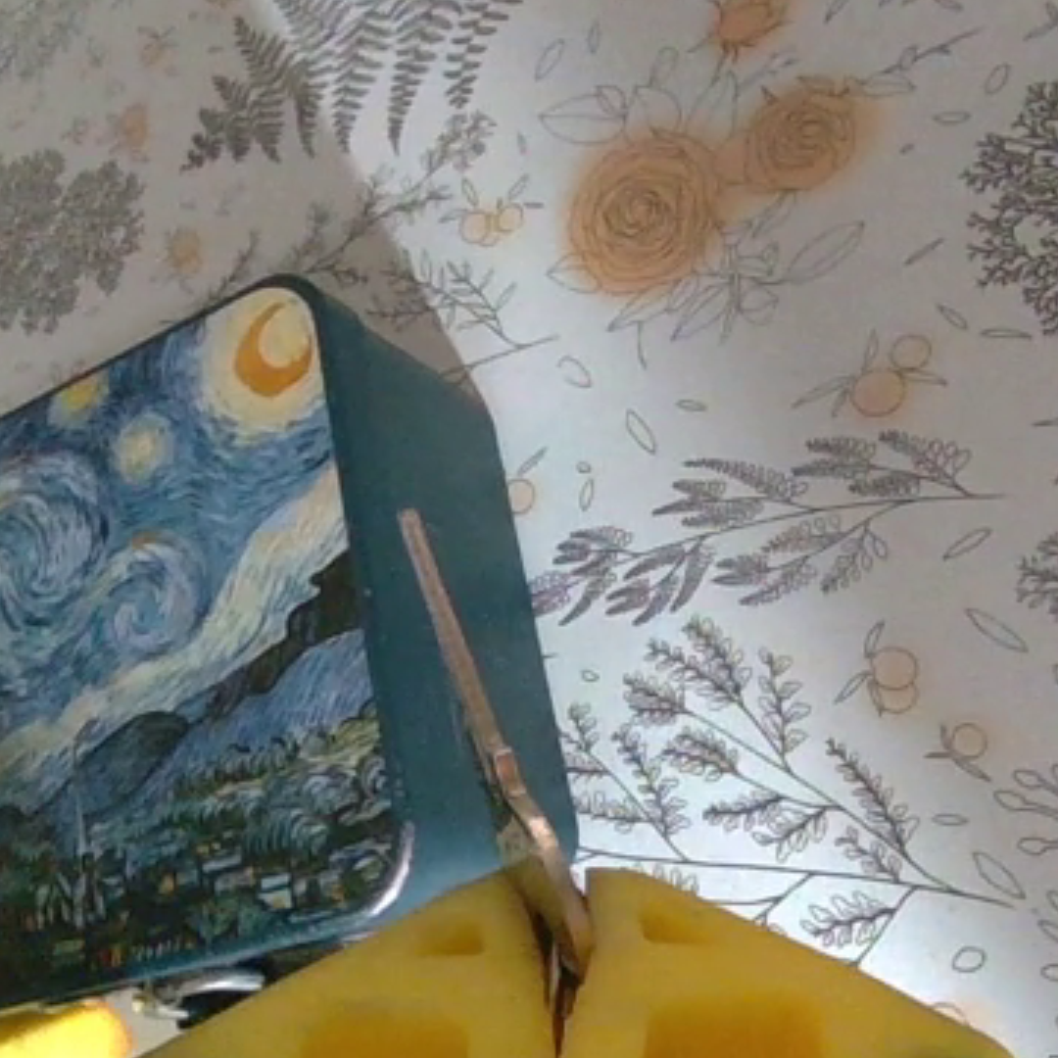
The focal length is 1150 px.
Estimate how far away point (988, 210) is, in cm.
25.0
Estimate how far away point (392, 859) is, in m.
0.194
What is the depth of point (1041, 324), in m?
0.240
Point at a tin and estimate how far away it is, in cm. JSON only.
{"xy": [95, 683], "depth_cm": 23.2}
